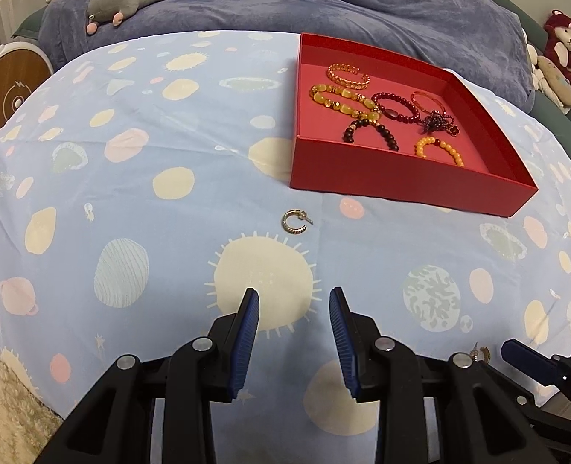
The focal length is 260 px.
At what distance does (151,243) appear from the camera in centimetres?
16.1

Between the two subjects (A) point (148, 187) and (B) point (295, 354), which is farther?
(A) point (148, 187)

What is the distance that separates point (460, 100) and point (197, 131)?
1.145 ft

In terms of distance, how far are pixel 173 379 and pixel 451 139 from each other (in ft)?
1.123

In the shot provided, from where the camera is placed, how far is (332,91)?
27.3 cm

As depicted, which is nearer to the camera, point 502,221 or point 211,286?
point 211,286

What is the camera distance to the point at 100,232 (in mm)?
160

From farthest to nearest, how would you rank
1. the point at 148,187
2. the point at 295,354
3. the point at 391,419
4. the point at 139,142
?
the point at 139,142 → the point at 148,187 → the point at 295,354 → the point at 391,419

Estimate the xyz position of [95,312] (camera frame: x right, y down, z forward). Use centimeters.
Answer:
(-12.3, 5.2, 13.1)

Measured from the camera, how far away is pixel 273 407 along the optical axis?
0.390 ft

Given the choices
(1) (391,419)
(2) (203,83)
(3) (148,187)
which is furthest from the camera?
(2) (203,83)

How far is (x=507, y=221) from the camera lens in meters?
0.204

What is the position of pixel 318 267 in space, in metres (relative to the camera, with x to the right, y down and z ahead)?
(0.021, 0.022, 0.165)

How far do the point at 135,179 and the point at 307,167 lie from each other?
13.8 centimetres

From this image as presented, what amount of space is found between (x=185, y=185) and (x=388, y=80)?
12.53 inches

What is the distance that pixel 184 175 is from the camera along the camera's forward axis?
193 mm

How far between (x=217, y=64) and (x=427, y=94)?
312 millimetres

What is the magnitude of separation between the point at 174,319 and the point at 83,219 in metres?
0.115

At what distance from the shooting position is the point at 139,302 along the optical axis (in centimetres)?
14.0

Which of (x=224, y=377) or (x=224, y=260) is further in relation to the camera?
(x=224, y=260)

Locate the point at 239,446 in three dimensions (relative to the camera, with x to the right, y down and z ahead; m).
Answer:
(-0.026, 0.115, 0.105)

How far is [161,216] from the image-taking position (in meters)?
0.172

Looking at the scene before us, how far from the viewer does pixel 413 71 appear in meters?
0.299
